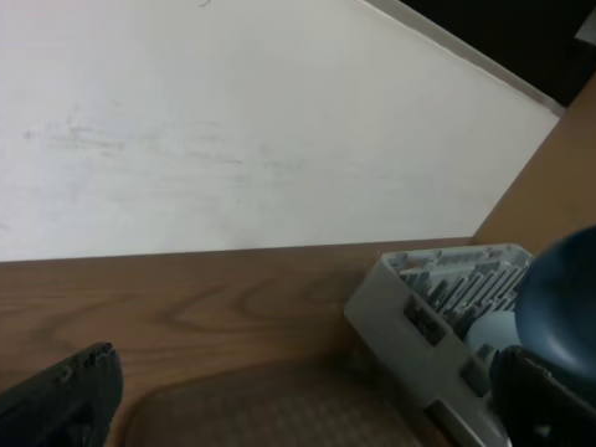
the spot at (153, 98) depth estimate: 409 millimeters.
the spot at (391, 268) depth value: 520 millimeters.
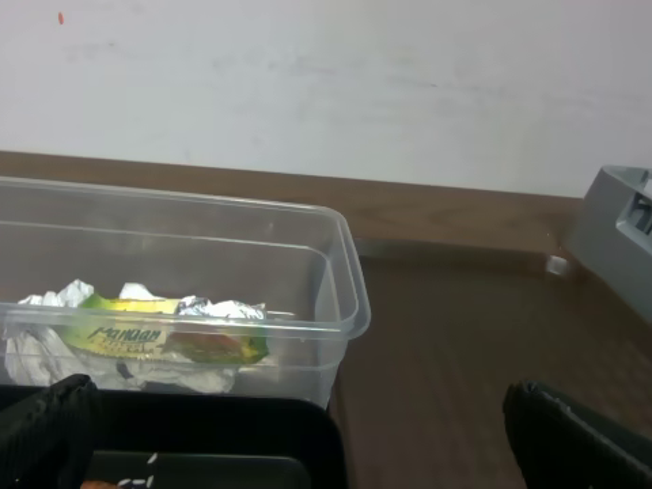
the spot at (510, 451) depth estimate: 285 millimeters.
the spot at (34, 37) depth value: 505 millimeters.
